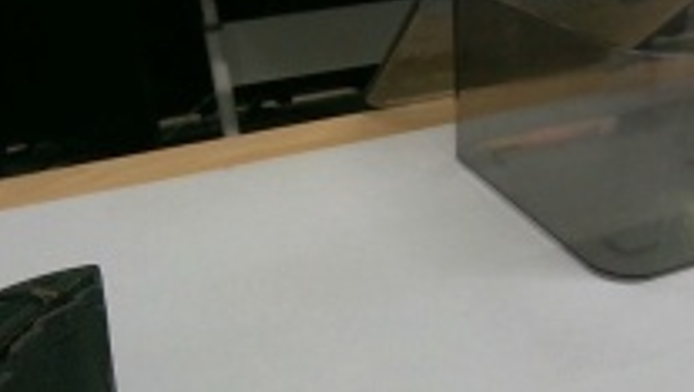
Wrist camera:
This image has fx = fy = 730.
**Question:** Pick the farther one: the spot at pixel (21,112) or the spot at pixel (631,219).
**Answer:** The spot at pixel (21,112) is the more distant one.

**Question:** At what distance from the camera does the spot at pixel (85,41) appear? (Unit: cm)
**Answer:** Looks like 164.1 centimetres.

**Question:** The spot at pixel (534,386) is how far from the camera? (Unit: cm)
**Answer:** That's 25.1 centimetres.

**Question:** Depth of the spot at pixel (246,152) from the viewer? (Unit: cm)
**Answer:** Estimated at 50.4 centimetres.

**Question:** Compute the depth of the spot at pixel (551,128) in camera coordinates. (Unit: cm)
**Answer:** About 31.8 centimetres.

